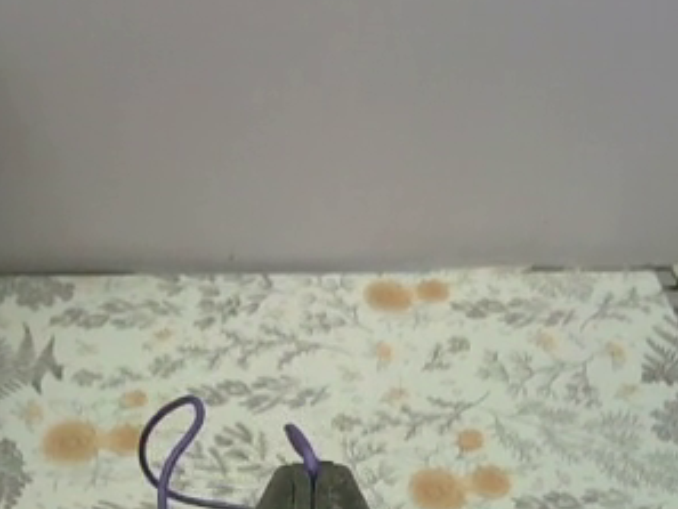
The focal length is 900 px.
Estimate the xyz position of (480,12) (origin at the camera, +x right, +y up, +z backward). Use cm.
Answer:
(9.9, 16.7, -65.7)

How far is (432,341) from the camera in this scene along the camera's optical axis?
73.4 cm

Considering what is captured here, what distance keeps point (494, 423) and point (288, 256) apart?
0.230 metres

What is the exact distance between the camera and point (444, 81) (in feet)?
2.260

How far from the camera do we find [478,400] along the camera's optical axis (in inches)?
27.01

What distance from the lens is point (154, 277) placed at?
2.514 feet

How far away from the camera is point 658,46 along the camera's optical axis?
69.5 centimetres

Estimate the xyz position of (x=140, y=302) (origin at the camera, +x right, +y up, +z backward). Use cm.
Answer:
(-16.4, -4.1, -74.0)

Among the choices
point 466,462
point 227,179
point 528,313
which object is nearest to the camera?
point 466,462

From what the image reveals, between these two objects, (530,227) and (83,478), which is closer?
(83,478)

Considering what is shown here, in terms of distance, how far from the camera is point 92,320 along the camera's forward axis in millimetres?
719

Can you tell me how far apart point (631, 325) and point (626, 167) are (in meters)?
0.132

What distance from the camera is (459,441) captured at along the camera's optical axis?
0.654 meters

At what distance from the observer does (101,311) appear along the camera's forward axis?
0.729m

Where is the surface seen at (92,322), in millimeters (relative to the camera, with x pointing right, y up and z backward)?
(-199, -56, -719)

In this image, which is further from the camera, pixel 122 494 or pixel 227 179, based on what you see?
pixel 227 179

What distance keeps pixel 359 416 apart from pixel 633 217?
318mm

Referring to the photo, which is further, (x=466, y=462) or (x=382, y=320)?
(x=382, y=320)

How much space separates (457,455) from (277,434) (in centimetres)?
13.3

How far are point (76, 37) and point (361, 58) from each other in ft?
0.652

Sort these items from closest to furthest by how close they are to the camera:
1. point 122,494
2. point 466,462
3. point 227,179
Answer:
point 122,494 < point 466,462 < point 227,179

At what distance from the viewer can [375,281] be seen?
2.570 feet

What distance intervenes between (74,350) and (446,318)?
30.4 cm
